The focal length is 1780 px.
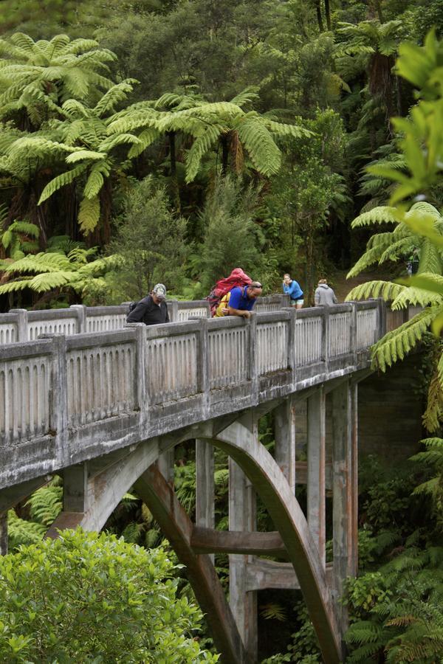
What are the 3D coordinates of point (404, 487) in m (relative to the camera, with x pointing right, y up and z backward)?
(3.53, -2.99, -34.34)

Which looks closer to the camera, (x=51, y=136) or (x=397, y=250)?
(x=397, y=250)

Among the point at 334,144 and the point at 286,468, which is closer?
the point at 286,468

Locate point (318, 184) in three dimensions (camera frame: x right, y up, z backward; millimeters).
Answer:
(2441, 3722, -44858)

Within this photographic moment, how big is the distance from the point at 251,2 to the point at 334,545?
27388 millimetres

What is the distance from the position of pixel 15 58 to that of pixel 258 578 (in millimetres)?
26997

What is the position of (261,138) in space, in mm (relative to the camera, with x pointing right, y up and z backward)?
(984, 4829, -44454)

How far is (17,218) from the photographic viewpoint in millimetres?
49740

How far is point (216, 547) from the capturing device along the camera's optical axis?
25.9m

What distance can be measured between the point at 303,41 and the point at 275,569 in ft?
95.4

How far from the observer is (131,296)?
36539 millimetres

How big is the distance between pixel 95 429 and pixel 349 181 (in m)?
43.5

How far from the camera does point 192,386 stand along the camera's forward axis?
16.6 m

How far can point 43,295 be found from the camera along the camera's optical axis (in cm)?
4353

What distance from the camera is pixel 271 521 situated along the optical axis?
121 feet

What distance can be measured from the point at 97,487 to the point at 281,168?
33.1m

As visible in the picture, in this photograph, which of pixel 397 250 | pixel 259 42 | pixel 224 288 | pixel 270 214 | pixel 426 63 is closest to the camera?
pixel 426 63

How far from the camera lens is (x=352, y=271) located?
31.6 metres

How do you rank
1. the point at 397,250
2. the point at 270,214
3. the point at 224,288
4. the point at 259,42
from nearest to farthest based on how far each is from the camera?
the point at 224,288
the point at 397,250
the point at 270,214
the point at 259,42

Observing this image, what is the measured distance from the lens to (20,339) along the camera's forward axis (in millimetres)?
19829

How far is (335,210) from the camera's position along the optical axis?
2120 inches

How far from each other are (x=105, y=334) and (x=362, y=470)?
76.0 feet

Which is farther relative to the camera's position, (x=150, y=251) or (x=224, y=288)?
(x=150, y=251)
